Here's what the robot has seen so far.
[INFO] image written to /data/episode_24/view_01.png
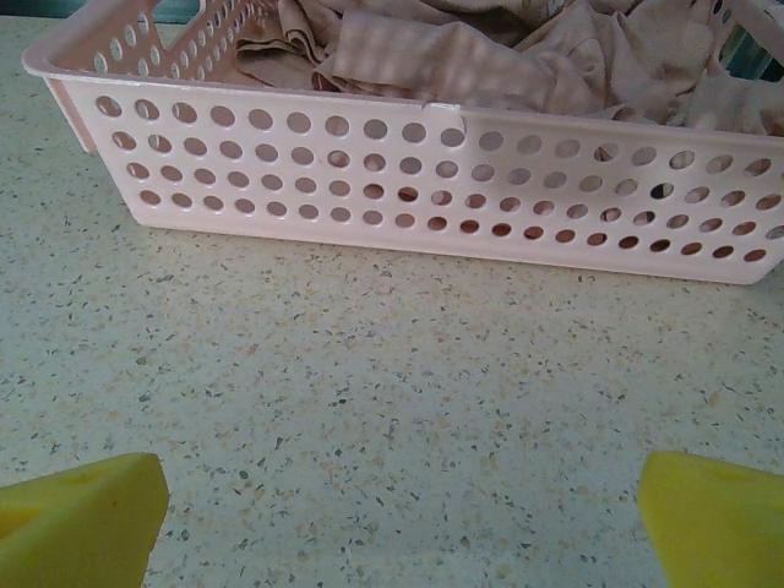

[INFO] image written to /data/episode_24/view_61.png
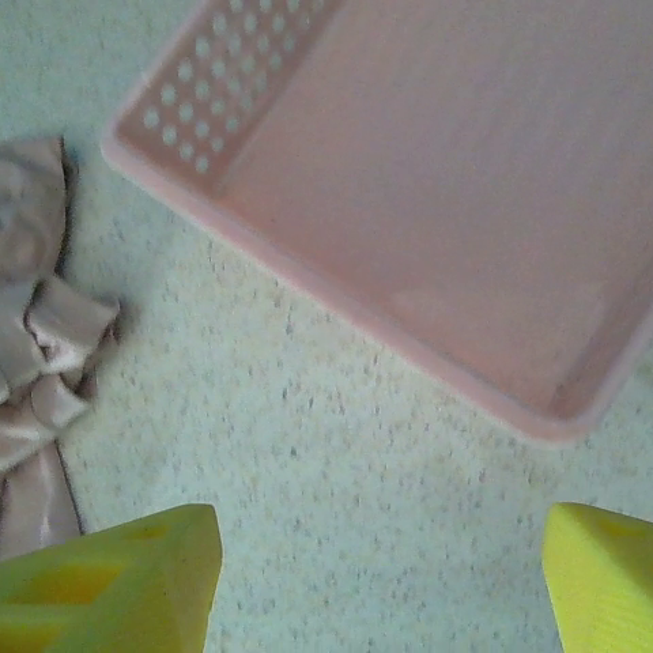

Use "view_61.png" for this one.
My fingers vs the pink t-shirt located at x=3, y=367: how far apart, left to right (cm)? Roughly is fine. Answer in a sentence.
The side offset from the fingertips to the pink t-shirt located at x=3, y=367 works out to 20 centimeters left.
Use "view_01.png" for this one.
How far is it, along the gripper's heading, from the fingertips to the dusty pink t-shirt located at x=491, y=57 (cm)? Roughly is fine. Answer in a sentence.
Along the gripper's pointing direction, the dusty pink t-shirt located at x=491, y=57 lies ahead of the fingertips by 24 centimeters.
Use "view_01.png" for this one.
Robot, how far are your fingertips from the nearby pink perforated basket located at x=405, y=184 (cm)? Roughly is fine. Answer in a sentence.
From the end effector fingertips to the nearby pink perforated basket located at x=405, y=184 it is 13 centimeters.
